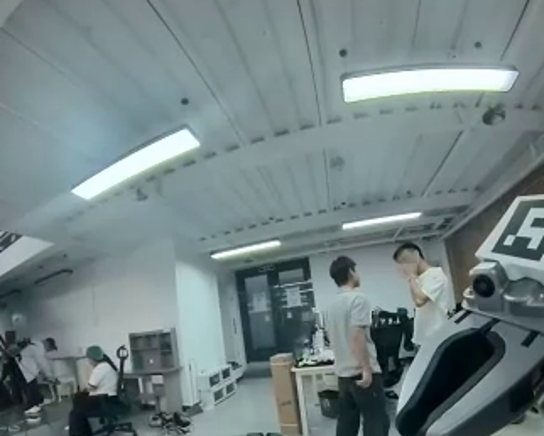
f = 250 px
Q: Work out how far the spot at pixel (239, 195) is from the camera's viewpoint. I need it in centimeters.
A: 346.0 cm.
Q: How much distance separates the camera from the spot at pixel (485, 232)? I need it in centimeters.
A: 365.9 cm.
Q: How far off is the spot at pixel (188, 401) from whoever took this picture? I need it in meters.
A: 2.988 m.
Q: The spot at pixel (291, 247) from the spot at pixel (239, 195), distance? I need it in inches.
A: 75.0 in.
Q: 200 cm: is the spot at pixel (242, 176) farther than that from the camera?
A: Yes.
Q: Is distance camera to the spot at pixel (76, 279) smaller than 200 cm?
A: No.
